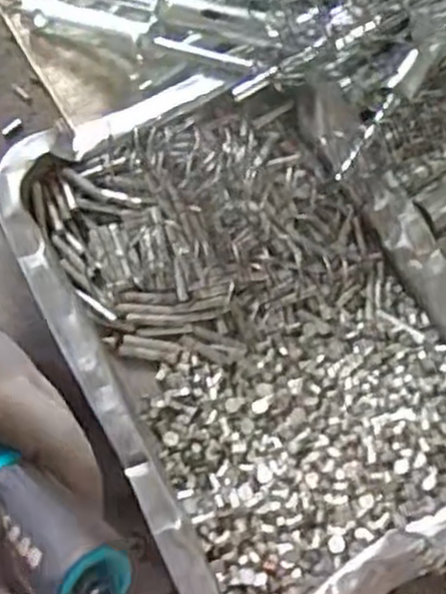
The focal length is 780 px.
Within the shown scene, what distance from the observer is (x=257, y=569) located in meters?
0.336

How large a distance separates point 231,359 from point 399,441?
8.4 cm

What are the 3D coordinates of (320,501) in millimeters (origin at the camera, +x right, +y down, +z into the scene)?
(42, 89, 350)

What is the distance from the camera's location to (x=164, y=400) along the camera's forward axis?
363mm

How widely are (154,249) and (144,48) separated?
114 millimetres

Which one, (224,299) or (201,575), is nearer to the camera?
(201,575)

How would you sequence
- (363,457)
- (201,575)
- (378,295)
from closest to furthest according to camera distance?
(201,575) < (363,457) < (378,295)

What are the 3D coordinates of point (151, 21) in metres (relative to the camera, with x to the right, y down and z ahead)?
(-0.037, -0.145, 0.401)

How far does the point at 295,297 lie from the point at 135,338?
81 mm

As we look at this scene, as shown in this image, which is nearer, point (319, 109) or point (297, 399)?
point (297, 399)

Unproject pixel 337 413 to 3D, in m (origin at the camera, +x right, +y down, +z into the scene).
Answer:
(0.052, 0.053, 0.366)

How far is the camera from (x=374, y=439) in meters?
0.361

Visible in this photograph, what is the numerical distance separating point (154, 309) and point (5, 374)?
0.090 m

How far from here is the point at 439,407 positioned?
1.219 ft

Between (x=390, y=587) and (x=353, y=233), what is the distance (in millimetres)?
166

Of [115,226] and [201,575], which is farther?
[115,226]

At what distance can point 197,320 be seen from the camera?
377 mm

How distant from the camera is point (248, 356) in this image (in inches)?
14.85

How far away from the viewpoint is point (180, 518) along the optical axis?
0.326 meters

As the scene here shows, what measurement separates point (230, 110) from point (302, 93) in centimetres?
4.0

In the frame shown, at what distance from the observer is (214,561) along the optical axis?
33.7cm

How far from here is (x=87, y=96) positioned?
41.2 cm

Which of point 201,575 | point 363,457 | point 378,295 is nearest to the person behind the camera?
point 201,575
